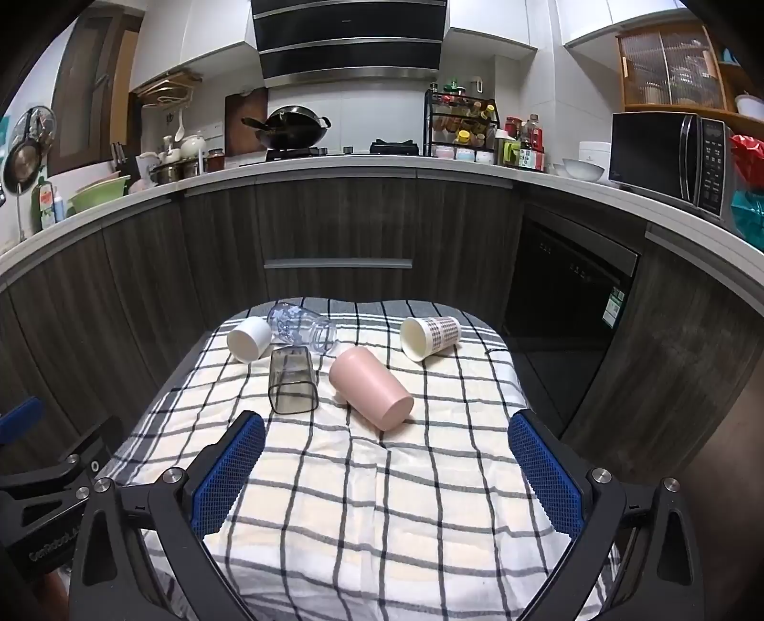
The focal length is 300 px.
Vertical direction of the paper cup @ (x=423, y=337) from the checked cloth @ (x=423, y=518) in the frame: up
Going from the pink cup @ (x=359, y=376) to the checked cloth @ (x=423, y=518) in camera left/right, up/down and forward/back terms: 73 mm to the right, 138 mm down and 112 mm back.
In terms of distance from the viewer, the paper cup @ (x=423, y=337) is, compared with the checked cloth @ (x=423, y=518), farther.
